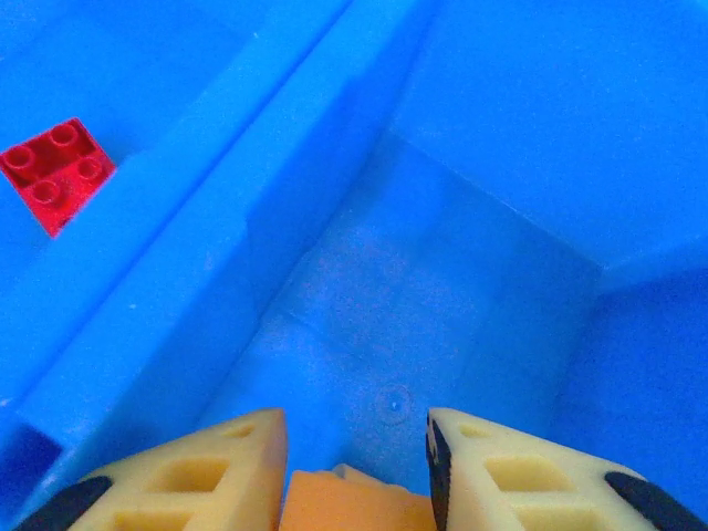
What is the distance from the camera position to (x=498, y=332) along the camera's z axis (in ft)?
0.629

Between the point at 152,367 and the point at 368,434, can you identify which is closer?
the point at 152,367

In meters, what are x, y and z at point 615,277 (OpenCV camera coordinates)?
(0.121, 0.005, 0.196)

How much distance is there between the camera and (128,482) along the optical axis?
0.204 ft

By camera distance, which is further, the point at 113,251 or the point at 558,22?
the point at 558,22

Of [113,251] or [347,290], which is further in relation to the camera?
[347,290]

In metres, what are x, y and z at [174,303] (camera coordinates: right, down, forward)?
(-0.027, 0.006, 0.066)

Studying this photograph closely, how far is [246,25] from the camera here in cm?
19.7

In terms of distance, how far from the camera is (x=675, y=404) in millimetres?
142

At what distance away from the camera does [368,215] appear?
0.194 metres

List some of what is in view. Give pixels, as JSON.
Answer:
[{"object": "orange lego", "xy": [354, 503]}]

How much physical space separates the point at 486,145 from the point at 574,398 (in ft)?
0.369

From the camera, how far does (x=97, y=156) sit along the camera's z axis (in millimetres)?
160

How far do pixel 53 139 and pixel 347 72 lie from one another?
127 millimetres

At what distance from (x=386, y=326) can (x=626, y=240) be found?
107 millimetres

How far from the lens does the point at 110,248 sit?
0.066 meters

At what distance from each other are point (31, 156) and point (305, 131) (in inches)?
5.08

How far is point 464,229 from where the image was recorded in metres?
0.200
